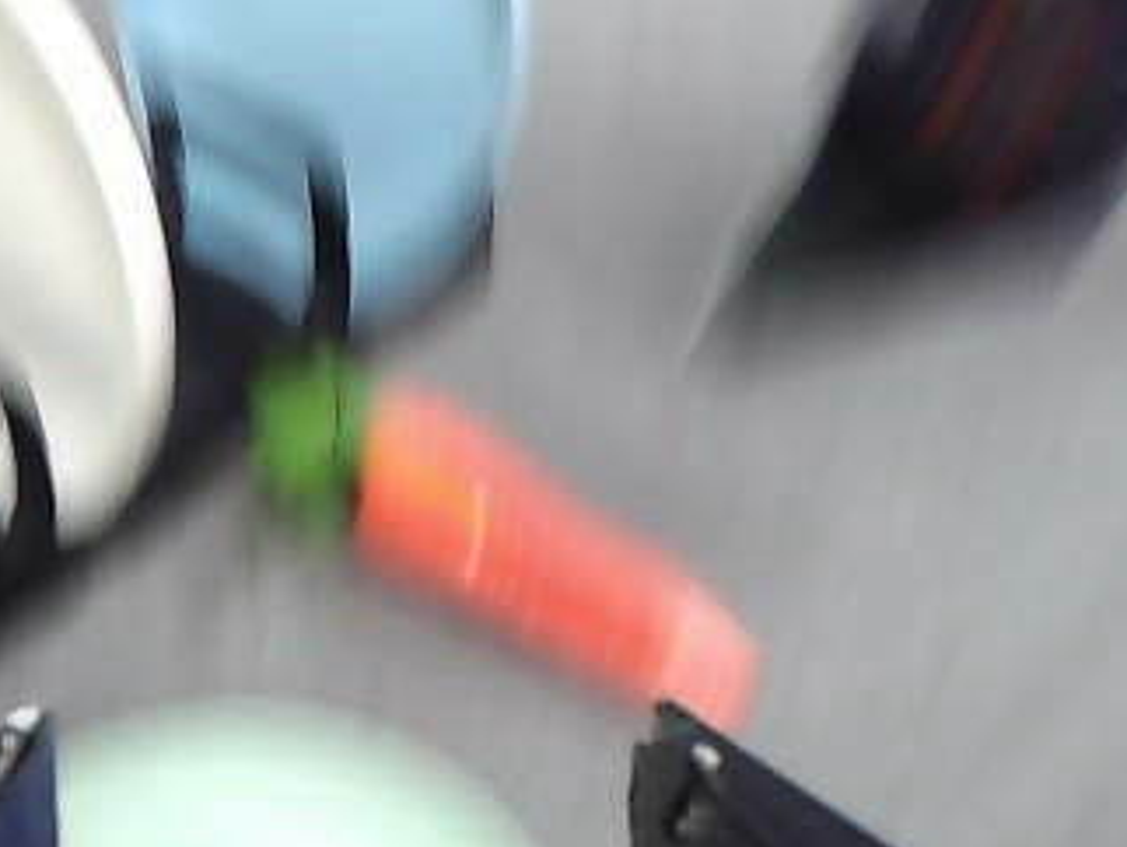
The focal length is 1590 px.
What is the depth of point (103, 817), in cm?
46.2
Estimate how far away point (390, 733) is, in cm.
47.6
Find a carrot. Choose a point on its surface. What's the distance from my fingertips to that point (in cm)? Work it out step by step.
Where the fingertips would meet: pixel (351, 761), depth ≈ 13.3 cm
Carrot: pixel (400, 470), depth ≈ 48.8 cm
Ahead = object depth − fingertip depth = 48.8 − 13.3 = 35.5 cm
Right of the fingertips ≈ 1.5 cm
Down from the fingertips ≈ -1.7 cm
Total distance = √(ahead² + right² + down²) = √(35.5² + 1.5² + (-1.7)²) = 35.6 cm
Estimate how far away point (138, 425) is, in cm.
48.5
